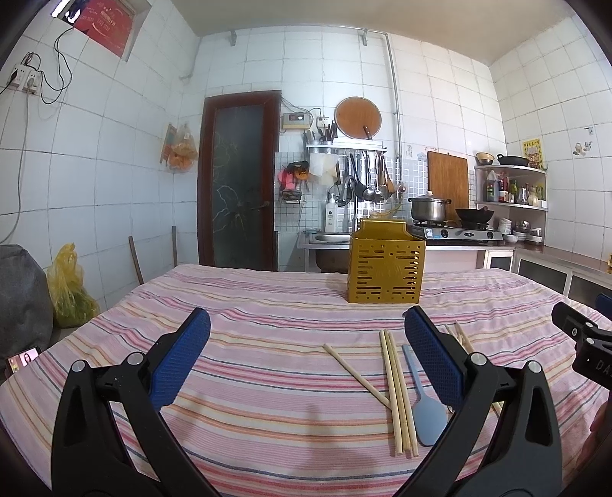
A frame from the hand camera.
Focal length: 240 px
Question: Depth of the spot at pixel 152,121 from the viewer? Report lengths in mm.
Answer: around 1268 mm

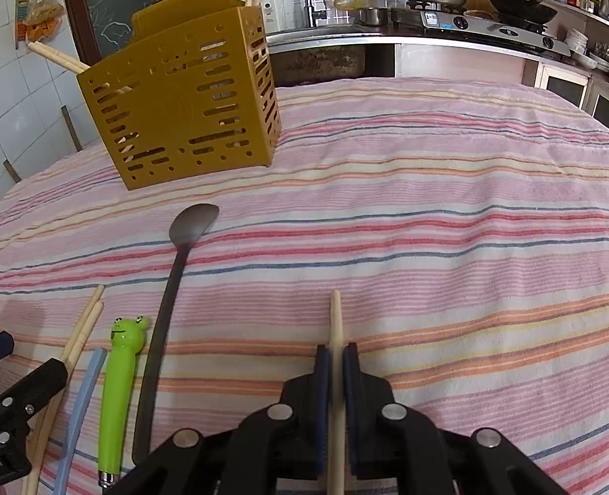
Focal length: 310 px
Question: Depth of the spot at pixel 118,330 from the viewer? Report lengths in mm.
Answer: around 128 mm

